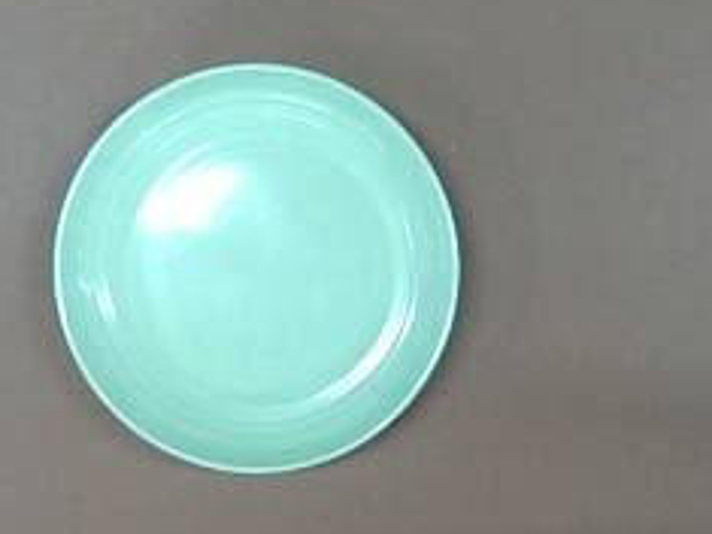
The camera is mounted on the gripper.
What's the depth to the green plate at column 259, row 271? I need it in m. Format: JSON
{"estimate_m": 0.598}

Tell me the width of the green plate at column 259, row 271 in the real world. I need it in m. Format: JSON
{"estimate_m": 0.200}

